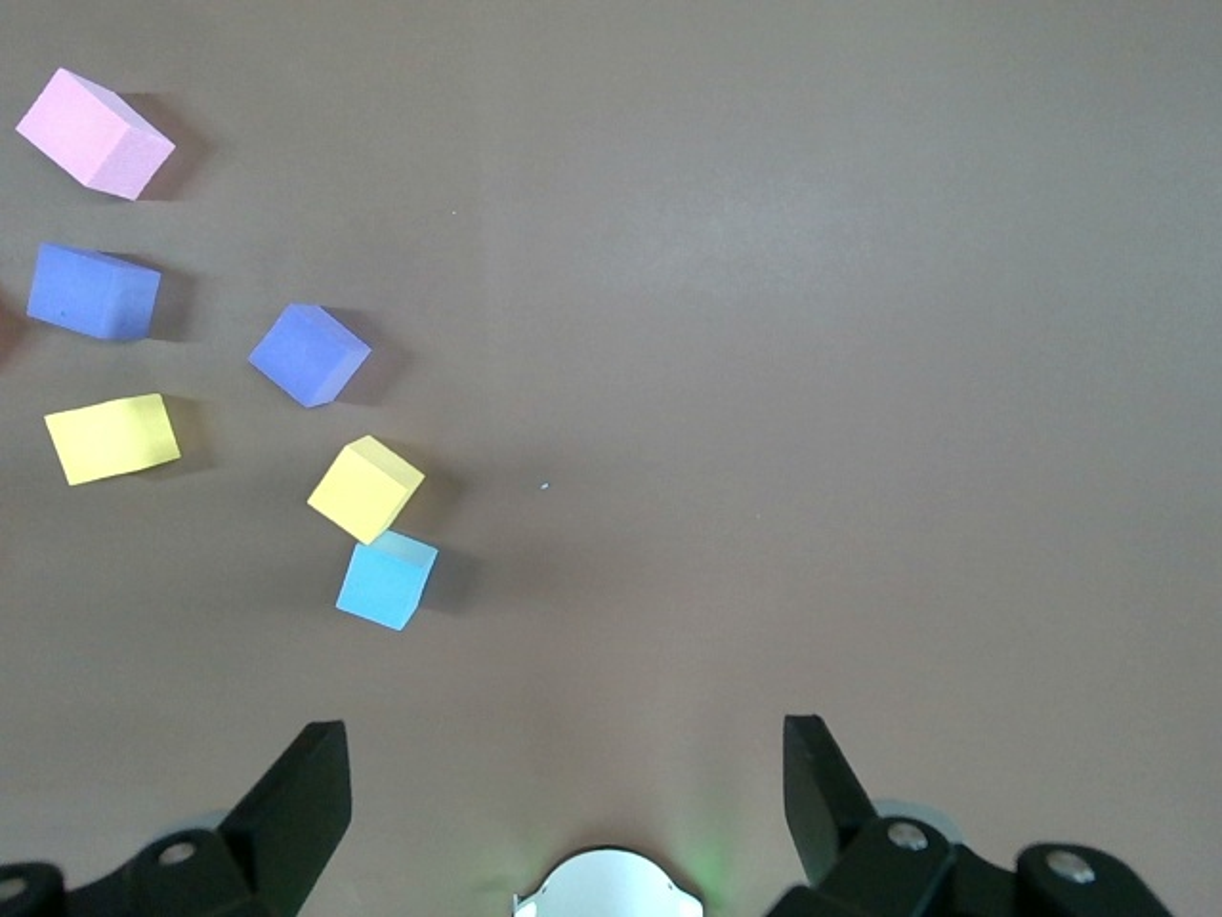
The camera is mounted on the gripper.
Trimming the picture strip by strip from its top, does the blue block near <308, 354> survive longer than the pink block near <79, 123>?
Yes
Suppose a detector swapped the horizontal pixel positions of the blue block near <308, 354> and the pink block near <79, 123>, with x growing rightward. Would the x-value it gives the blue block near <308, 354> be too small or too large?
Too small
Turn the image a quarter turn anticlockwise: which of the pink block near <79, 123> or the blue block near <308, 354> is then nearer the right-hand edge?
The blue block
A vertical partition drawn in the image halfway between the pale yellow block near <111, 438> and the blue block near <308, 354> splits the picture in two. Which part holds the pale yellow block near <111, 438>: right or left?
Left
